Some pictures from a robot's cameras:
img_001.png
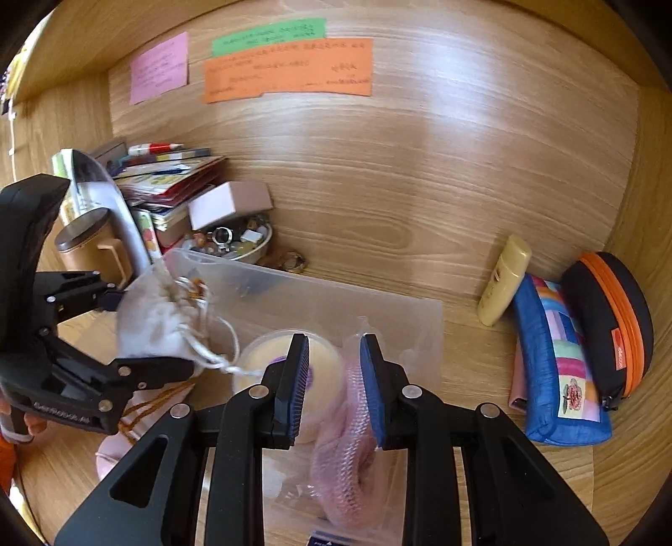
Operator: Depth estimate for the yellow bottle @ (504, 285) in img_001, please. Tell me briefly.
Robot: 22.3cm.
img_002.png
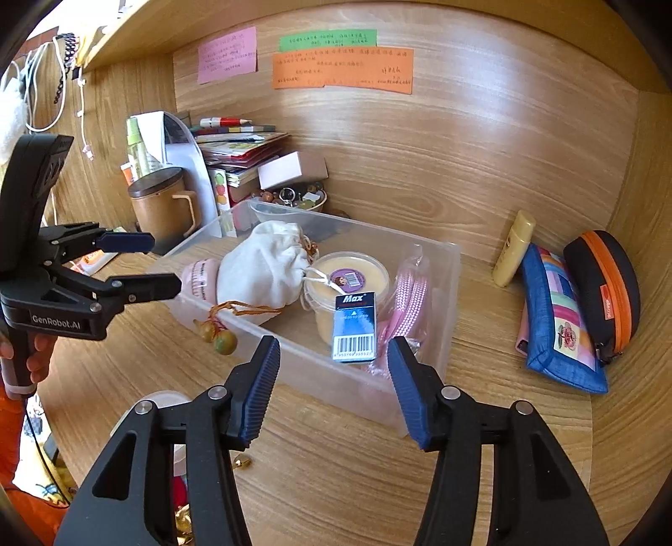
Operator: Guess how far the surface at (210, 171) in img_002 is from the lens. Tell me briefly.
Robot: Looks like 31.8cm.
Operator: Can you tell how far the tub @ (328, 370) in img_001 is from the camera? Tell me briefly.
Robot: Approximately 14.6cm.
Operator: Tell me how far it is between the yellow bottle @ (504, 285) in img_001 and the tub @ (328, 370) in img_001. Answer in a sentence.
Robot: My estimate is 20.0cm.
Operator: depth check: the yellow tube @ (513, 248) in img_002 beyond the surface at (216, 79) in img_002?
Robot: no
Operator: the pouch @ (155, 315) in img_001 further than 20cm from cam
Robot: no
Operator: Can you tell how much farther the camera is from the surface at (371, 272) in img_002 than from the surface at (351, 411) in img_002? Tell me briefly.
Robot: Estimated 3.0cm.
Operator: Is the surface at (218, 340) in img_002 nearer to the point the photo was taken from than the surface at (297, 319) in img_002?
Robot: yes
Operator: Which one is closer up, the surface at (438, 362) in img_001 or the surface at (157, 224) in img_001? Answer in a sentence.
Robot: It's the surface at (438, 362) in img_001.
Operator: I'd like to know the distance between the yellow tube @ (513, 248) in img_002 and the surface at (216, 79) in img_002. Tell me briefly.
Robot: Best guess: 54.2cm.
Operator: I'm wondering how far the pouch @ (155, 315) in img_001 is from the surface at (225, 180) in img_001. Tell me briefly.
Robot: Straight line: 24.0cm.
